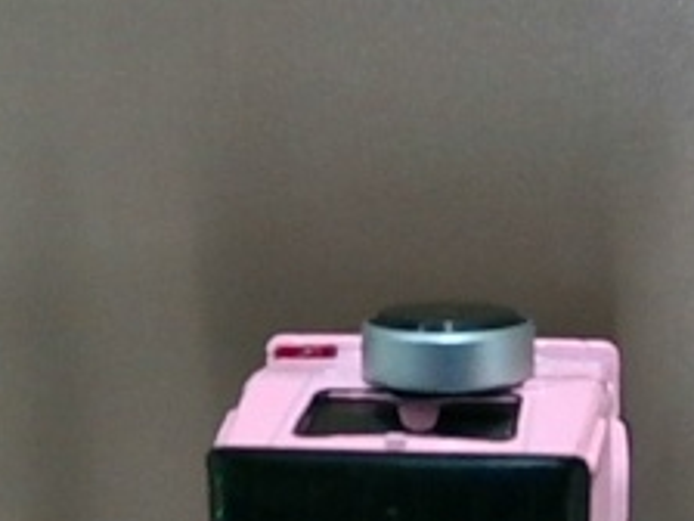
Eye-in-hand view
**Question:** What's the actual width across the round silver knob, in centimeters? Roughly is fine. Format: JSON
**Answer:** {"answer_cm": 1}

